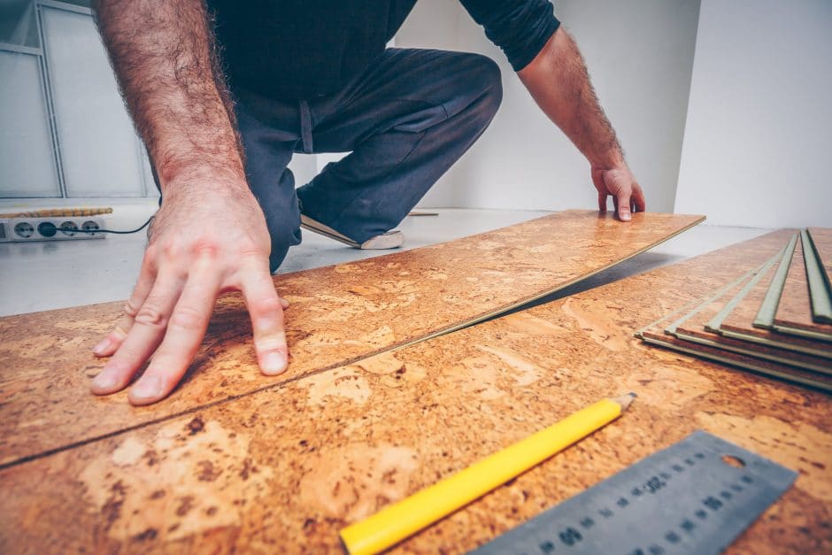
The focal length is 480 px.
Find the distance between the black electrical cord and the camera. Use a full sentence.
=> The camera depth at the black electrical cord is 40.2 inches.
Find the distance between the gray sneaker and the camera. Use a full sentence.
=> The camera depth at the gray sneaker is 34.8 inches.
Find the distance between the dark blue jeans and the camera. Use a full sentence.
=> The camera depth at the dark blue jeans is 32.2 inches.
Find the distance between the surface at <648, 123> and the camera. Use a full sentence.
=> The camera depth at the surface at <648, 123> is 52.5 inches.
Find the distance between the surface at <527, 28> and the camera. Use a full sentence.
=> The camera depth at the surface at <527, 28> is 27.1 inches.
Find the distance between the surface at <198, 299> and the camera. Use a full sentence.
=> The camera depth at the surface at <198, 299> is 13.7 inches.
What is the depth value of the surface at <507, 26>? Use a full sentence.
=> Seen from the camera, the surface at <507, 26> lies at a depth of 27.0 inches.
